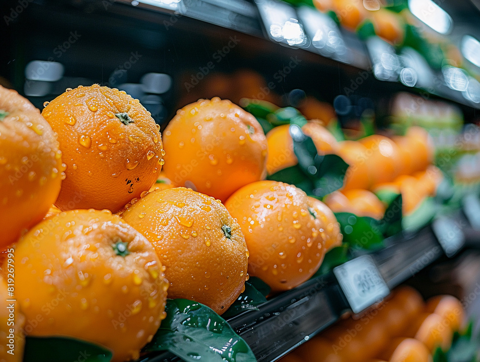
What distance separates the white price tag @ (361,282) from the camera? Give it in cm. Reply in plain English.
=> About 49.7cm.
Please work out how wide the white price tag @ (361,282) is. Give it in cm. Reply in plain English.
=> Somewhere near 4.2cm.
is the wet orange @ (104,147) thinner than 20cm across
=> Yes.
